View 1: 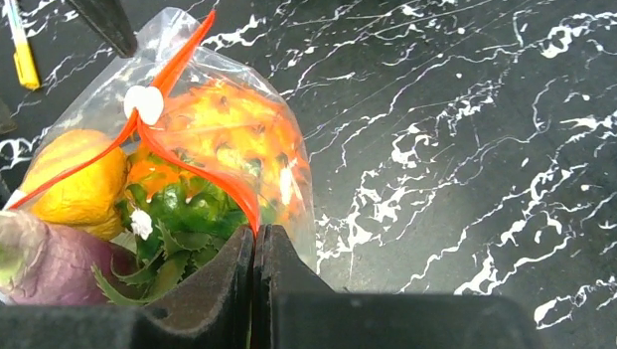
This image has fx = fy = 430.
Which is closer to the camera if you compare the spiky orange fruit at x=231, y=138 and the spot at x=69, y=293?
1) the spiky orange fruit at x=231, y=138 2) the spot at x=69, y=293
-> 2) the spot at x=69, y=293
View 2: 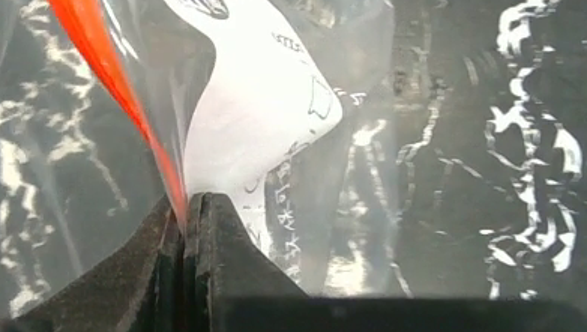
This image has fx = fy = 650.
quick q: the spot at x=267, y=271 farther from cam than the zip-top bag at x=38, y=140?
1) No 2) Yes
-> 1) No
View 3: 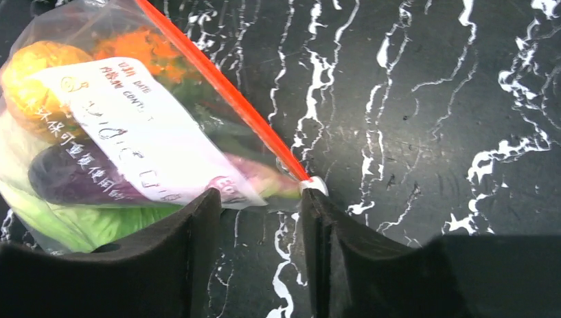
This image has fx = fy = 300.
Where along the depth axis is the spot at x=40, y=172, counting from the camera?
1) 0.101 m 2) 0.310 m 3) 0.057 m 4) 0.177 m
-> 4) 0.177 m
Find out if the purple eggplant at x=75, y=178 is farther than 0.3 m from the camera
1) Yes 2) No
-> 2) No
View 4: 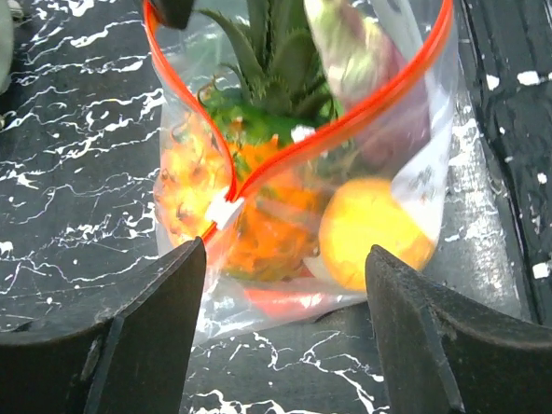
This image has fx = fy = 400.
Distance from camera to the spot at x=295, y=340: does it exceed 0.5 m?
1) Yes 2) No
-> 2) No
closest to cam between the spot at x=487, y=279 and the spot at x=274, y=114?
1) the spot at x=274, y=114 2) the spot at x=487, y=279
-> 1) the spot at x=274, y=114
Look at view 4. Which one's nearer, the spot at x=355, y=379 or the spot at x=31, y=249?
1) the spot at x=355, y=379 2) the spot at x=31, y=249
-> 1) the spot at x=355, y=379
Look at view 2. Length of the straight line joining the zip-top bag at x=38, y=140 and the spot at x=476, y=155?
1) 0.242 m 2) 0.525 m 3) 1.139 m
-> 1) 0.242 m
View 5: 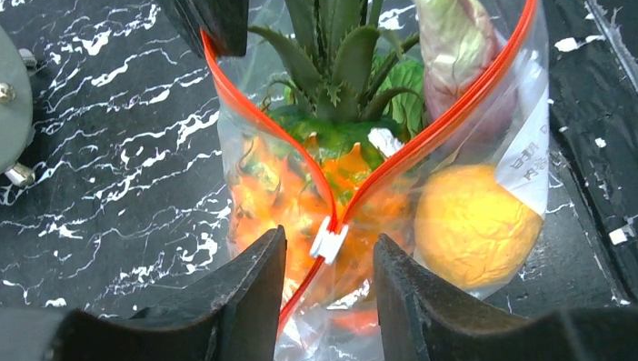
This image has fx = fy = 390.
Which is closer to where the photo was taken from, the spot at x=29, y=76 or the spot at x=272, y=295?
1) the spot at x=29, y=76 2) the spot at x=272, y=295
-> 2) the spot at x=272, y=295
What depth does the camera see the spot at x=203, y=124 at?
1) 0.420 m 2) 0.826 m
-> 1) 0.420 m
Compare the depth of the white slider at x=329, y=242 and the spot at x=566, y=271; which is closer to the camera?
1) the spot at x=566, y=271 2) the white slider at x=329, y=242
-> 2) the white slider at x=329, y=242
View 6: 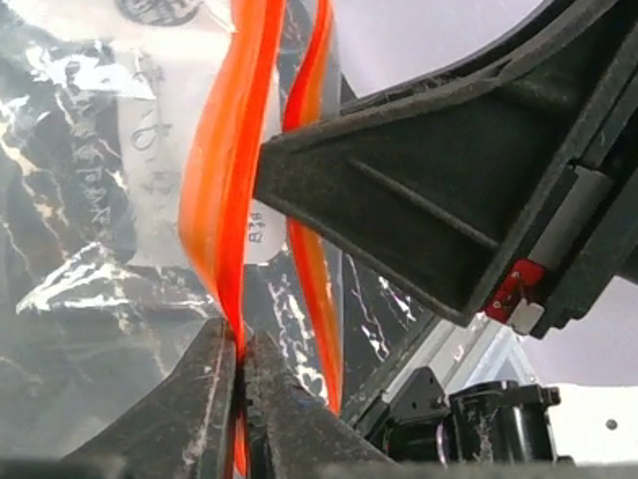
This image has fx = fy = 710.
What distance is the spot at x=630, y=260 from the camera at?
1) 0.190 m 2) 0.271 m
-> 1) 0.190 m
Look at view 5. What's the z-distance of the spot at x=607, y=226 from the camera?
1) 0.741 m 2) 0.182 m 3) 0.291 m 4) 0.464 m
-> 3) 0.291 m
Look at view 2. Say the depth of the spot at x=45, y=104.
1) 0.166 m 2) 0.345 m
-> 2) 0.345 m
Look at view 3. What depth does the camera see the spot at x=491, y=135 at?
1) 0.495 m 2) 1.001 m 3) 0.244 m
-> 3) 0.244 m
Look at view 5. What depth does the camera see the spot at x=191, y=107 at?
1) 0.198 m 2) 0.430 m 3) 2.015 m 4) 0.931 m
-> 2) 0.430 m
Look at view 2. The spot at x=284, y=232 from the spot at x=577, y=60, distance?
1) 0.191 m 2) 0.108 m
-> 1) 0.191 m
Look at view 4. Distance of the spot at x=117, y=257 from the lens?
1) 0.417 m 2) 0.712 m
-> 1) 0.417 m
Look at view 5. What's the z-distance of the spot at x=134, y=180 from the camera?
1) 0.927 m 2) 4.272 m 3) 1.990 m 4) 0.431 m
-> 4) 0.431 m
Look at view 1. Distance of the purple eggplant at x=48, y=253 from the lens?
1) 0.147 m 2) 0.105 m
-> 1) 0.147 m
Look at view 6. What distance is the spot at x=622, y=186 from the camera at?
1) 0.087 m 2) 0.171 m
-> 2) 0.171 m
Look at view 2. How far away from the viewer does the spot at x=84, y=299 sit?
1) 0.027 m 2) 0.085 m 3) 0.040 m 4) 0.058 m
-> 2) 0.085 m
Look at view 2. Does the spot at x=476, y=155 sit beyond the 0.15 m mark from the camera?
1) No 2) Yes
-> 2) Yes
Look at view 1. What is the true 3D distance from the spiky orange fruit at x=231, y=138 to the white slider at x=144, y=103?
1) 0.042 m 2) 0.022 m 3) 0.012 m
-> 1) 0.042 m
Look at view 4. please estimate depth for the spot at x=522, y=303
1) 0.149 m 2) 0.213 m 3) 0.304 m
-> 3) 0.304 m
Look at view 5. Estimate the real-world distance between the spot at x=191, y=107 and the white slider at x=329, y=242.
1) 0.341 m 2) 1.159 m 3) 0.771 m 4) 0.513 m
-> 1) 0.341 m
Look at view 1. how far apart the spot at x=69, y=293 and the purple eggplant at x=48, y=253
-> 0.022 m
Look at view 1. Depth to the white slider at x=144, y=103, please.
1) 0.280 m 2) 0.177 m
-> 2) 0.177 m
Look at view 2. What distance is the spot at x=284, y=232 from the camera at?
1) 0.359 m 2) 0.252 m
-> 1) 0.359 m
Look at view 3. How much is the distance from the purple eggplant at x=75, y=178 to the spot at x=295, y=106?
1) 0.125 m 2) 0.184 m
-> 2) 0.184 m
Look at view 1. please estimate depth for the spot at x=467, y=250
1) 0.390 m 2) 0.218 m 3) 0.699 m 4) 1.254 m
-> 1) 0.390 m
